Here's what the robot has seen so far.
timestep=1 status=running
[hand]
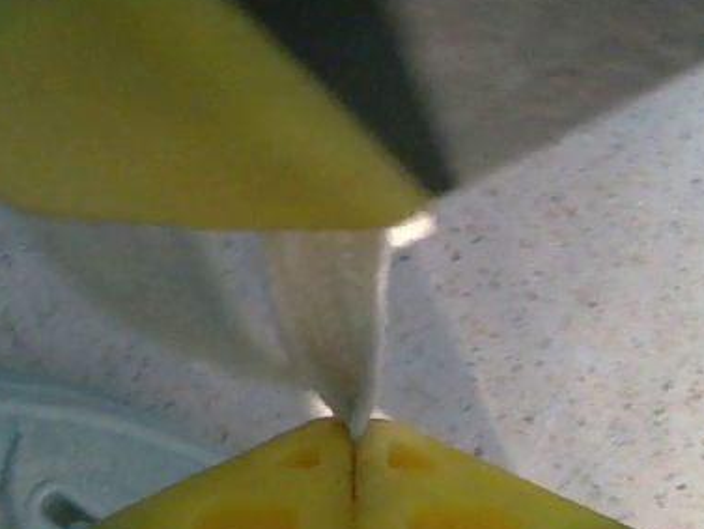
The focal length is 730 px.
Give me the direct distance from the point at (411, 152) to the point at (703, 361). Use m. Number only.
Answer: 0.295
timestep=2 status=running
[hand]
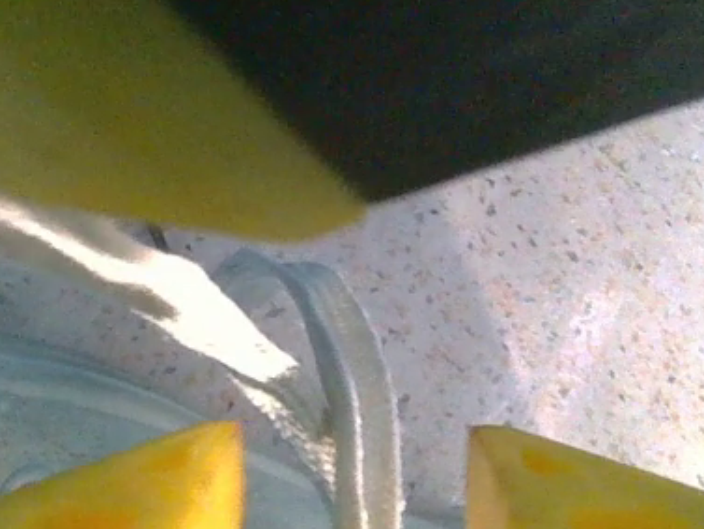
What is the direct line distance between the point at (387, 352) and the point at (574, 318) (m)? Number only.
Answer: 0.069
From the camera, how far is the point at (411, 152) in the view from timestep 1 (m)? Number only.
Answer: 0.049
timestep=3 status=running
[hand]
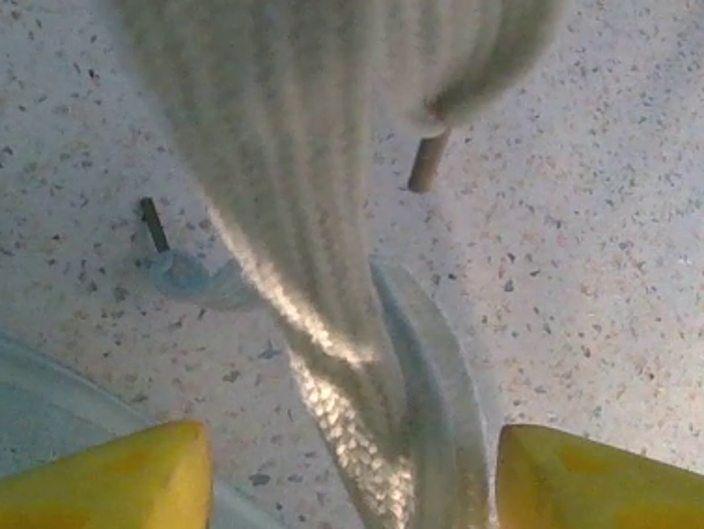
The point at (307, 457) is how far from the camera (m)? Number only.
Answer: 0.195
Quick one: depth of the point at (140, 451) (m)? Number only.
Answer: 0.081
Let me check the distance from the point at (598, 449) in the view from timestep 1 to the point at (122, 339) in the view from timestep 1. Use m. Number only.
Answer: 0.178
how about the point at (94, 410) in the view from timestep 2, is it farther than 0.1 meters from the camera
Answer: Yes.
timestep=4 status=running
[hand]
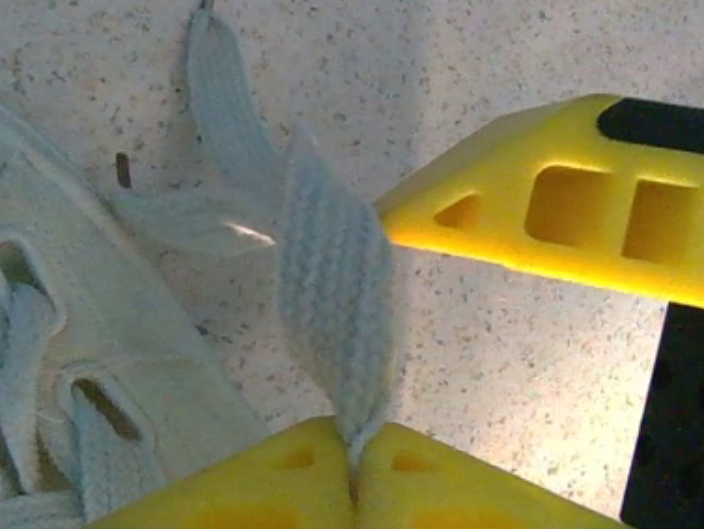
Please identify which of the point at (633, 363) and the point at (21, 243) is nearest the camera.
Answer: point at (21, 243)
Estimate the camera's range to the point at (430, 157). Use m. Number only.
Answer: 0.266
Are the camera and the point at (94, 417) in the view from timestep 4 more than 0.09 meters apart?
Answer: Yes.
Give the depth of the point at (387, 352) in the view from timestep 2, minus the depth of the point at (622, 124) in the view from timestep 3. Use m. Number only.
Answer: -0.037
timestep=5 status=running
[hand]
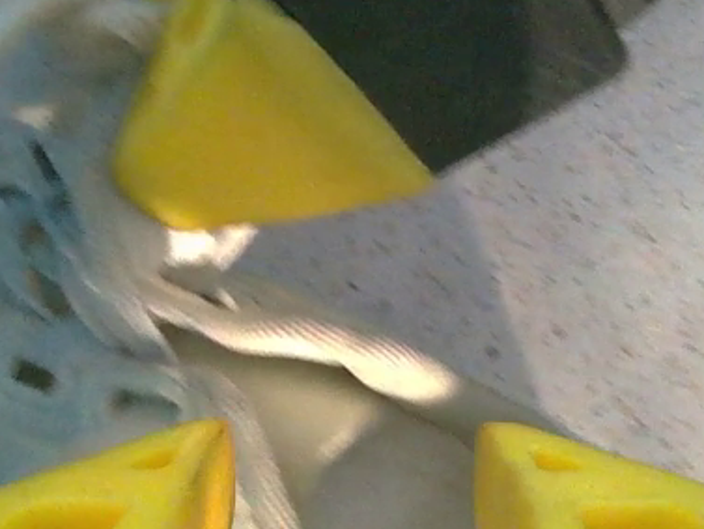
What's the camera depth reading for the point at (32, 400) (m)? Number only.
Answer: 0.161
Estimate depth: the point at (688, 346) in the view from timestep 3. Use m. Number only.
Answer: 0.259
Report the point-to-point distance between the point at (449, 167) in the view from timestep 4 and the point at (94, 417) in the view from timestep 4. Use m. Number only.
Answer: 0.089
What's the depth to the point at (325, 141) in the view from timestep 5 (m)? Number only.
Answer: 0.086
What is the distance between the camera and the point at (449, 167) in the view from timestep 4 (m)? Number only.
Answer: 0.107
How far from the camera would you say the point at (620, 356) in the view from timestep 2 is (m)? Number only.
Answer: 0.258
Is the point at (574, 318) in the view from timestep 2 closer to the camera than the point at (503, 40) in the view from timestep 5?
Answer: No.
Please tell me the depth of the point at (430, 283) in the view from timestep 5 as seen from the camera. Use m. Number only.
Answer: 0.241
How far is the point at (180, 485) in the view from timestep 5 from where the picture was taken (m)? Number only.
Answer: 0.074
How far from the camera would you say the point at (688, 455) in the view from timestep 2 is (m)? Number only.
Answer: 0.262
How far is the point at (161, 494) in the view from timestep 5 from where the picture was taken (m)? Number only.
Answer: 0.072
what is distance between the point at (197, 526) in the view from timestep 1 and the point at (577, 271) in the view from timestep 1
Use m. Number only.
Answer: 0.247
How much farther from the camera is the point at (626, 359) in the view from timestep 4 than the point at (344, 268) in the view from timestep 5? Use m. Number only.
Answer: 0.086
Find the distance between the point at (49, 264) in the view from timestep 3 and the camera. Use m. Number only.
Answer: 0.177
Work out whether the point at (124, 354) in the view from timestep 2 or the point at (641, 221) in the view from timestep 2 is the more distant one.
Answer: point at (641, 221) in the view from timestep 2
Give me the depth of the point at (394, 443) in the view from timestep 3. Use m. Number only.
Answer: 0.093
